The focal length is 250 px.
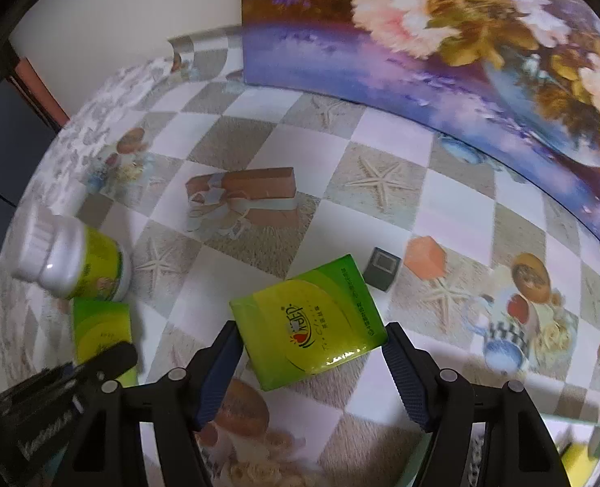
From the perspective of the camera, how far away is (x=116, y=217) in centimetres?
19.5

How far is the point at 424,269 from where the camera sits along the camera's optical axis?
0.15 m

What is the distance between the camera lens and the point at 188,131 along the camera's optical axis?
22.1 centimetres

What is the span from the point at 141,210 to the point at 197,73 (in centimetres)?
22.3

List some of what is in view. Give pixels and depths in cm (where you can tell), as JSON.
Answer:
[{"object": "tablecloth", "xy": [387, 143], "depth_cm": 18.8}, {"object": "bottle", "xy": [69, 260]}, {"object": "large floral painting", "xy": [468, 53]}]

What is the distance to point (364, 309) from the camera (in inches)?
4.14

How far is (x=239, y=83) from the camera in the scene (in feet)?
0.80

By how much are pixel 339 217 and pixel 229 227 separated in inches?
3.05

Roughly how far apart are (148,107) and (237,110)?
15.6cm

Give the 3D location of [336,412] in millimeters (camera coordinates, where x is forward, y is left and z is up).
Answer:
(124, -21, -101)

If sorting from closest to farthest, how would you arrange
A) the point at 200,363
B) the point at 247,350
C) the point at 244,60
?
the point at 200,363 → the point at 247,350 → the point at 244,60

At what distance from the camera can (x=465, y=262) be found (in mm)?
146

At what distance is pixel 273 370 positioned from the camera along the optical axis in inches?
3.91

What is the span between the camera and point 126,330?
0.14 meters

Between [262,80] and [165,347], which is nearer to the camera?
[165,347]

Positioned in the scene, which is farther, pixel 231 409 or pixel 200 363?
pixel 231 409

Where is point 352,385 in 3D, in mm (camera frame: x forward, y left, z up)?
(130, -31, -84)

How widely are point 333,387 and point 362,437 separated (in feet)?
0.13
